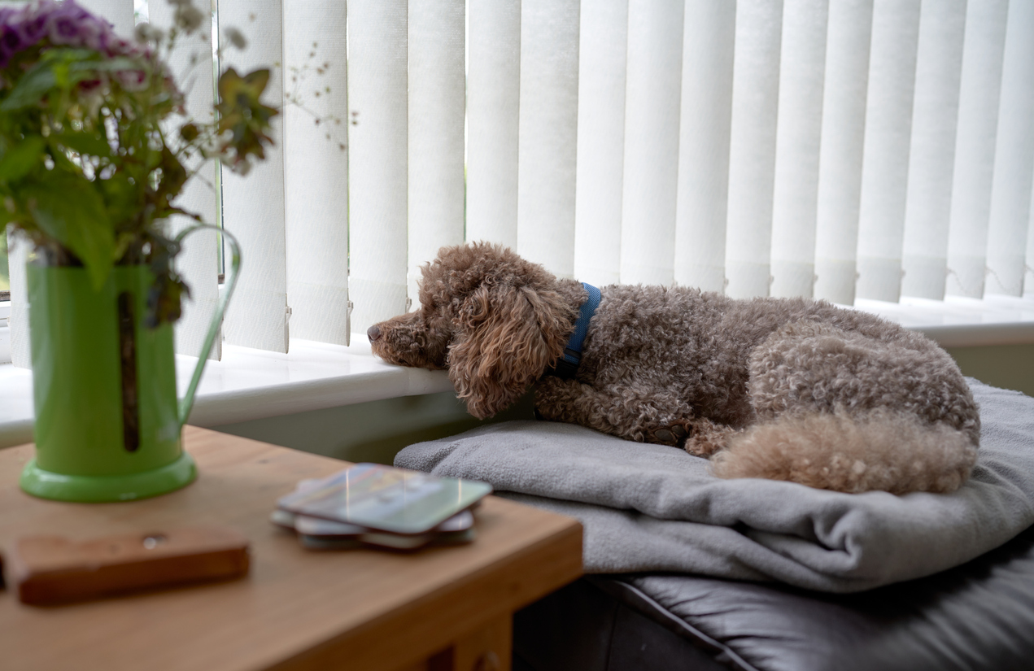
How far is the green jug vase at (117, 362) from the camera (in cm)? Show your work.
Edges: (179, 232), (178, 488)
Real size ≈ 19.5 cm
Size in the image = √((179 − 178)² + (488 − 232)²) = 256 px
Focal length ≈ 770 px
Depth = focal length × real size ÷ size in the image = 770 × 19.5 ÷ 256 = 58.7 cm
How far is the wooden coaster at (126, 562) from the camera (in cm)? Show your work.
Edges: (6, 572), (249, 561)
Real size ≈ 14.6 cm
Size in the image = √((249 − 6)² + (572 − 561)²) = 243 px
Depth = focal length × real size ÷ size in the image = 770 × 14.6 ÷ 243 = 46.3 cm
